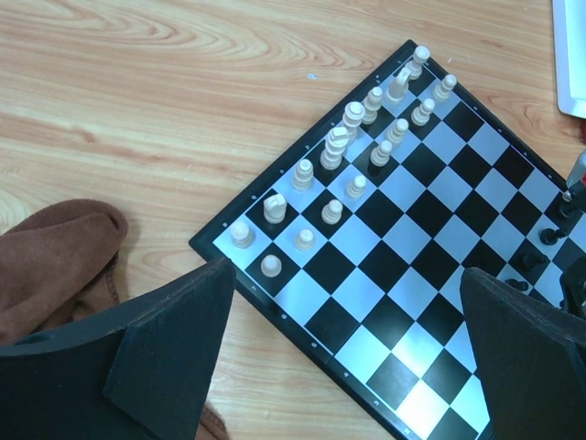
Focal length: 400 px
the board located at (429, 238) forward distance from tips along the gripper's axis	12.7 centimetres
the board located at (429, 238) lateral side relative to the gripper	right
